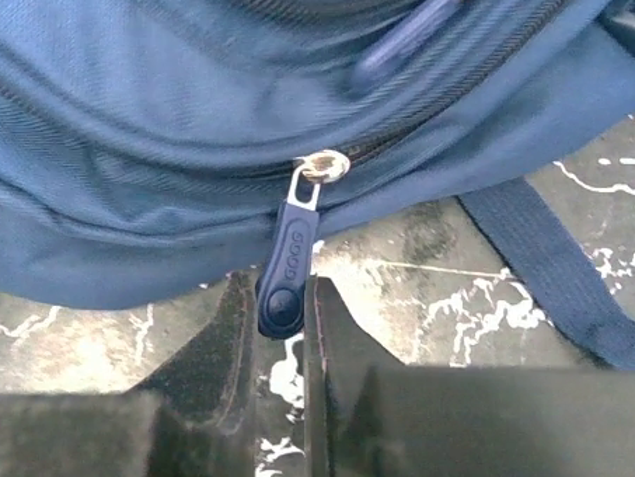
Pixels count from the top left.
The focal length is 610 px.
Which sits closer to the camera, the point at (173, 132) or the point at (268, 380), in this frame? the point at (173, 132)
Measure the point at (353, 334) to the point at (4, 223), straight line. Round it. about 0.10 m
Straight-line distance, the point at (283, 111) to the point at (27, 188)? Round it. about 0.06 m
I need the actual distance from the point at (327, 86) to the point at (268, 380), not the on-screen one. Round it. about 0.11 m
The point at (4, 223) — depth? Round it. about 0.15 m
